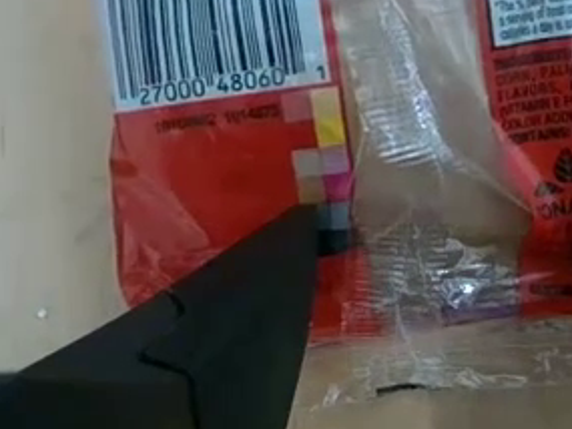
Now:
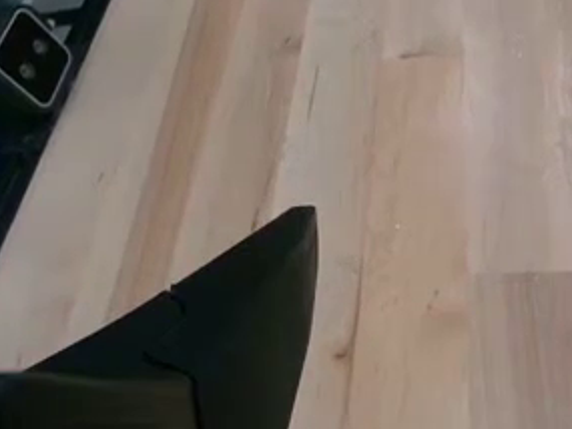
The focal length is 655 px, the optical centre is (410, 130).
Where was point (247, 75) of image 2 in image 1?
out of view
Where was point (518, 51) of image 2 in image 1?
out of view
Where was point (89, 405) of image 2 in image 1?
on the gripper
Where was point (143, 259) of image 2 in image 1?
out of view
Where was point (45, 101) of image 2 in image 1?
out of view
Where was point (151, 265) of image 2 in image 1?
out of view
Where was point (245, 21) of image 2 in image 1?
out of view
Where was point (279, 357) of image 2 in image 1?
on the gripper
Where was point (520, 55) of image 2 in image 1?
out of view
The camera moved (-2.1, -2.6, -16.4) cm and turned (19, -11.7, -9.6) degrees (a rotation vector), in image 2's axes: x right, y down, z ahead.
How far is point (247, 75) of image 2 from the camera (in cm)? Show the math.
Same point in image 1: out of view, so can't triangulate
Depth ≈ 35.6 cm
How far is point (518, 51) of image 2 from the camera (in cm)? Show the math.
Same point in image 1: out of view, so can't triangulate
Depth ≈ 33.0 cm
